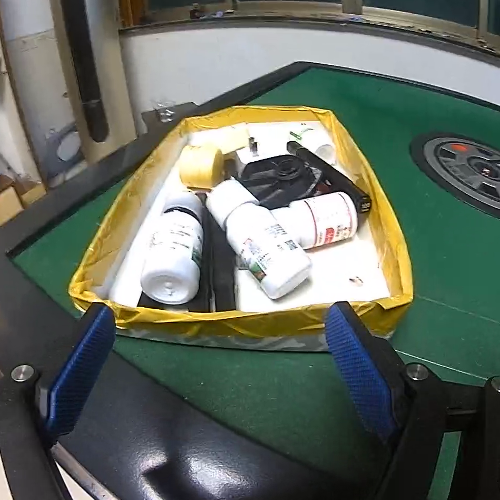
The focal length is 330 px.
Putting the tall silver air conditioner and the black tube in a lunchbox without changing their sideways order in the image, on which side does the black tube end up: right or left?
(1) right
(2) left
Answer:
(1)
Which way could the tall silver air conditioner slide in the image and risk hitting the yellow tape roll, left or right?
(1) right
(2) left
Answer:
(1)
If someone denied that the yellow tape roll is nearer the camera than the tall silver air conditioner, would they be wrong or right?
(1) wrong
(2) right
Answer:
(1)
If the black tube were slid sideways to the nearer side edge of the photo, which edge would it reach, right or left?
(1) right
(2) left
Answer:
(1)
